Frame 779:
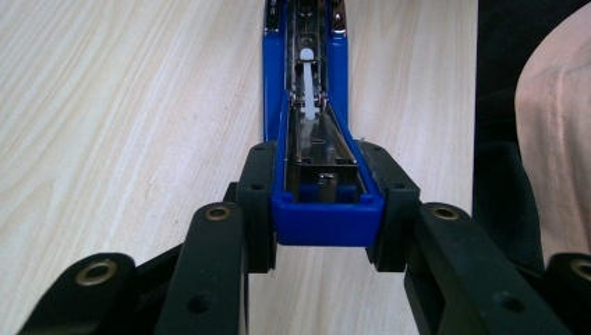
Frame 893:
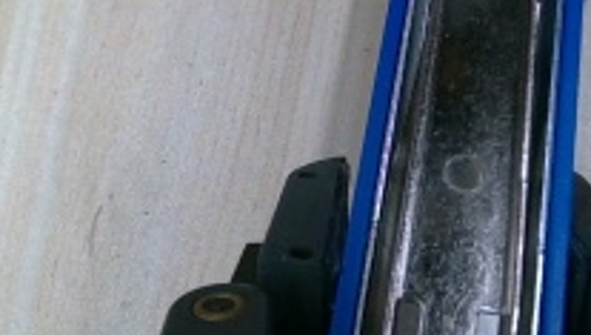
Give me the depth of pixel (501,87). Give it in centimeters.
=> 8.0
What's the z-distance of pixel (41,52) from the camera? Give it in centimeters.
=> 13.7
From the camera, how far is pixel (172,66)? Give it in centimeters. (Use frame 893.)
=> 13.1
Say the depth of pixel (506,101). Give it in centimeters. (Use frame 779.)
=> 22.1
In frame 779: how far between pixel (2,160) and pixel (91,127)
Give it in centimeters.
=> 5.3
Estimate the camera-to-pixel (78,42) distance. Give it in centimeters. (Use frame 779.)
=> 21.6
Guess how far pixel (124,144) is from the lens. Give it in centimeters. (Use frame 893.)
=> 12.8
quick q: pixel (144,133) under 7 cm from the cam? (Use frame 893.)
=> Nope
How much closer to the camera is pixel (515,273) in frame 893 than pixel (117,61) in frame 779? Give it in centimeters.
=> 13.8
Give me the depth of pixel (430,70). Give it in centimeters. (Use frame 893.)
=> 8.2
